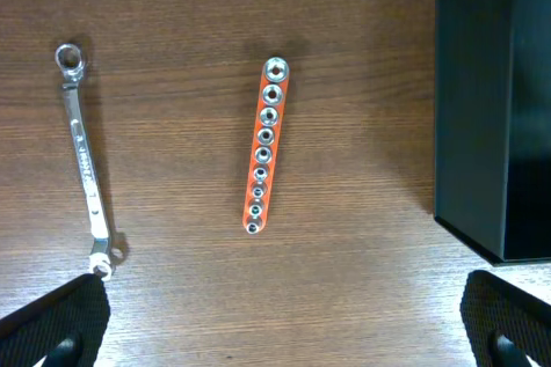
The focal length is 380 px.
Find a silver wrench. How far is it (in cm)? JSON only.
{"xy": [69, 54], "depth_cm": 25.5}
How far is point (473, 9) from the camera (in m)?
0.21
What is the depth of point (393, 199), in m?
0.28
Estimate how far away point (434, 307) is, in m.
0.29
